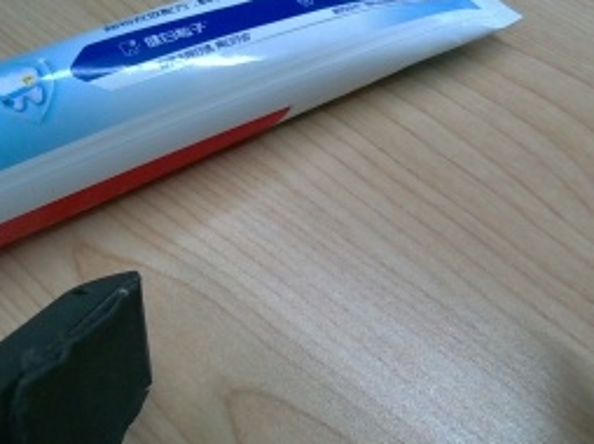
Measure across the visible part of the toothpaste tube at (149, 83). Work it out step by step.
Physical size ≈ 3.7 cm
Edge pixels: (123, 19), (183, 166)
Size in pixels = sqrt((183 - 123)^2 + (166 - 19)^2) = 159 px
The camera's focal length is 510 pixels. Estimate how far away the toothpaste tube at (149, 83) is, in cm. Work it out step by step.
Distance from the camera = focal length * physical size / size in pixels = 510 * 3.7 / 159 = 11.9 cm
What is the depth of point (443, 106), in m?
0.15
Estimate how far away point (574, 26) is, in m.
0.16
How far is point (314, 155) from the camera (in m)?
0.14
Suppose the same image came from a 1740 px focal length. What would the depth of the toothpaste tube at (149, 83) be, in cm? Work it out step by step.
Distance from the camera = focal length * physical size / size in pixels = 1740 * 3.7 / 159 = 40.5 cm
